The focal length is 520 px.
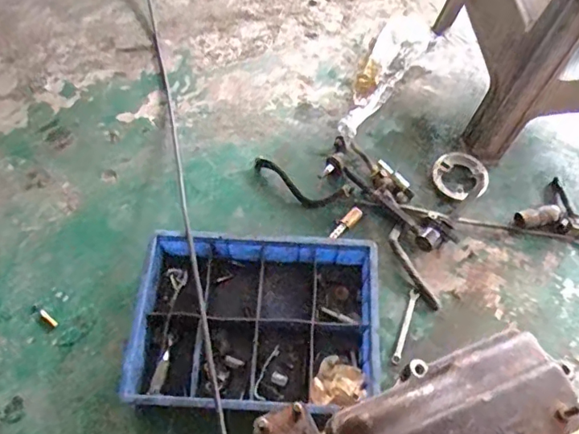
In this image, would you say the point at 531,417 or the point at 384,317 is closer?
the point at 531,417

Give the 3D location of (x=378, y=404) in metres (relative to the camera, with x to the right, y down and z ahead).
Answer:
(0.070, 0.149, 0.414)

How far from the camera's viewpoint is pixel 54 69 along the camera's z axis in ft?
4.858

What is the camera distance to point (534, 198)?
1.188 m

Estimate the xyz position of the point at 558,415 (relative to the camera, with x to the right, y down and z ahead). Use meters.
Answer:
(0.202, 0.149, 0.392)

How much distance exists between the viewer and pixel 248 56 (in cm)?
144.9

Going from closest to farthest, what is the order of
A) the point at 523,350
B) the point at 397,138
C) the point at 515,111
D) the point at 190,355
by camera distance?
the point at 523,350 → the point at 190,355 → the point at 515,111 → the point at 397,138

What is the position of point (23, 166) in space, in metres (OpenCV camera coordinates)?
(-0.654, -0.124, 1.284)

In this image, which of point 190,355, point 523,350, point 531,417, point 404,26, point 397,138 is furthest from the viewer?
point 404,26

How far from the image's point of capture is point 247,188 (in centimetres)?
122.4

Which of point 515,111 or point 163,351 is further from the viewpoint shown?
point 515,111

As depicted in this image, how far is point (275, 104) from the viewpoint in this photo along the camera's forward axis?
1.345m

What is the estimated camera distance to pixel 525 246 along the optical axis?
1146mm

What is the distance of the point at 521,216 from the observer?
1155mm

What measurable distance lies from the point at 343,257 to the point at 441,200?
11.18 inches

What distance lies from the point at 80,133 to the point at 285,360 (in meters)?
0.806

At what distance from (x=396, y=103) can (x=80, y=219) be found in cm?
82.6

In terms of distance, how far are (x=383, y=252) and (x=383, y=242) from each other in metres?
0.027

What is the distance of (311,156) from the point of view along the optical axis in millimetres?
1256

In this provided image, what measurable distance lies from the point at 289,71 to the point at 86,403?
3.072 feet

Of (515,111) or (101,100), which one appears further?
(101,100)

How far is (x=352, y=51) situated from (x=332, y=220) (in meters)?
0.529

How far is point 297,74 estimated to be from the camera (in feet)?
4.589
